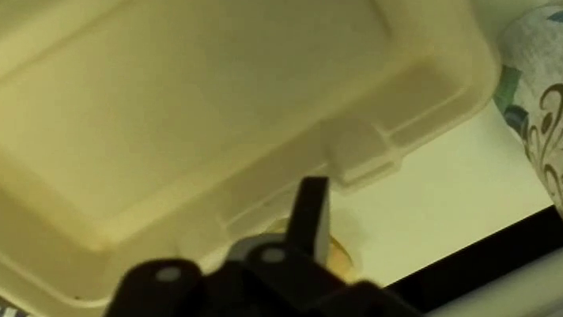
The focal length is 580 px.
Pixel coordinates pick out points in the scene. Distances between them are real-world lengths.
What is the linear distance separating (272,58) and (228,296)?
0.154 metres

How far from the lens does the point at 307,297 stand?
0.334 ft

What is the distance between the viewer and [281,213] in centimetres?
25.8

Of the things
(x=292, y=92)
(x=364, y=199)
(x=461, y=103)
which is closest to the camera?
(x=461, y=103)

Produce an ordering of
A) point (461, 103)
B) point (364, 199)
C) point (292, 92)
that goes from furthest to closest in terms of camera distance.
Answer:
point (364, 199)
point (292, 92)
point (461, 103)

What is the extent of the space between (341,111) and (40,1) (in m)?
0.127

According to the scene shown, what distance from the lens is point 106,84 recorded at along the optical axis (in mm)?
253

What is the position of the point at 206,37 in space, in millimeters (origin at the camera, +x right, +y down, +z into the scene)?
(-30, -50, 245)

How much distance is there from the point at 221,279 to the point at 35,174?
181mm

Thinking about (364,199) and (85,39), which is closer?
(85,39)

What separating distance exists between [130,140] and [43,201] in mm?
49

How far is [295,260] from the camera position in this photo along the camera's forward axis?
4.55 inches

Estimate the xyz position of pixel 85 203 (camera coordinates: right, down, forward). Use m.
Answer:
(-0.088, 0.020, 0.285)

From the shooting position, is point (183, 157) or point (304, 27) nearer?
point (304, 27)

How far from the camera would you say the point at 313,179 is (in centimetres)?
15.3

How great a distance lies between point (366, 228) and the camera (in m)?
0.314

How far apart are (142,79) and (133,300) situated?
16.1 centimetres

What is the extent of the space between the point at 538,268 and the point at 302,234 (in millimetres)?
293

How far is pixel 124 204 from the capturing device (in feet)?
0.944

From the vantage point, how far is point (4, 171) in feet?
0.885

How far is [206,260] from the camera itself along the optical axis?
0.879 ft

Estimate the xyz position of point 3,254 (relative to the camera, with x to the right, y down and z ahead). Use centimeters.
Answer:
(-11.0, 3.8, 25.8)

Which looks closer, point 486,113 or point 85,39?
point 85,39
